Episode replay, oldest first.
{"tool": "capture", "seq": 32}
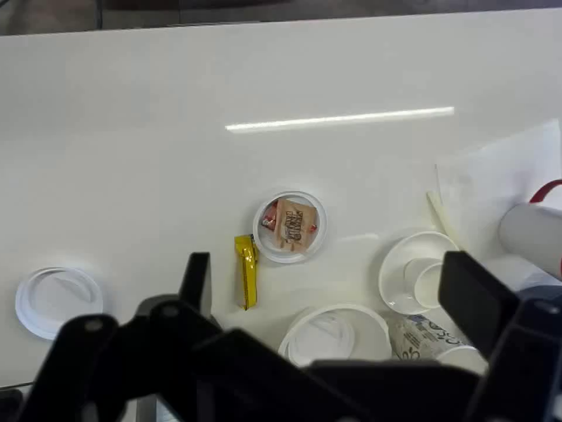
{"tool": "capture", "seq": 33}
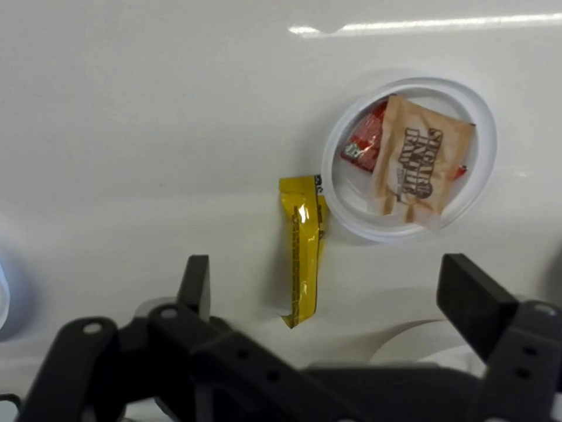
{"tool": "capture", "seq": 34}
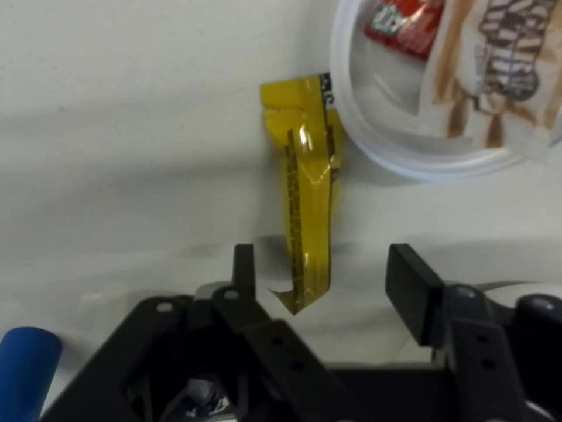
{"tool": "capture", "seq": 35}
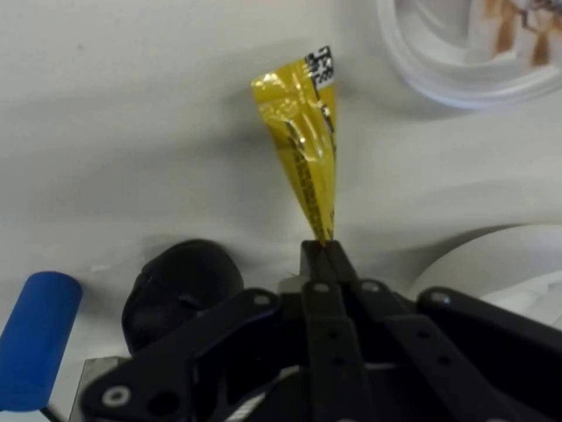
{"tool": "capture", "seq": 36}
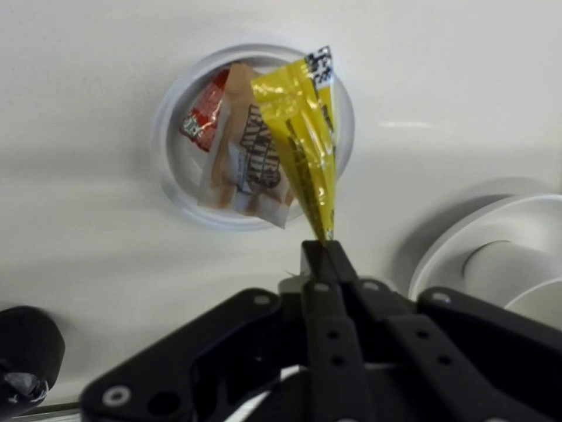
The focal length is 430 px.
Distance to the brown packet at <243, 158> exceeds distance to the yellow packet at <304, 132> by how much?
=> 3.7 cm.
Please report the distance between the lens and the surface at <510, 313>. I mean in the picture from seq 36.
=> 11.9 cm.
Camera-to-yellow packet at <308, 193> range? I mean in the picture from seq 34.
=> 15.8 cm.
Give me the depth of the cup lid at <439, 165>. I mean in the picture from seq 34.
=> 17.1 cm.
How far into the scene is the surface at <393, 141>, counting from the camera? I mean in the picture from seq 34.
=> 16.3 cm.
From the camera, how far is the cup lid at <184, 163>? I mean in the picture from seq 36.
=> 20.9 cm.
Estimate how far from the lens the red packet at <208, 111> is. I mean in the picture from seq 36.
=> 19.0 cm.
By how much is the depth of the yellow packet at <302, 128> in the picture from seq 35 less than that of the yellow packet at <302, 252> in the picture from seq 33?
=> 11.1 cm.
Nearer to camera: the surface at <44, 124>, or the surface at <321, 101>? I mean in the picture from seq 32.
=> The surface at <44, 124>.
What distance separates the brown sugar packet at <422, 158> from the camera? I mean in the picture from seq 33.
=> 22.1 cm.
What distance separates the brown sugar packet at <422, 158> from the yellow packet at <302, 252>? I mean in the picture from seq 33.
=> 8.5 cm.
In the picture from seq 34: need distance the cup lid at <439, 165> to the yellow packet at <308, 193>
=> 5.3 cm.
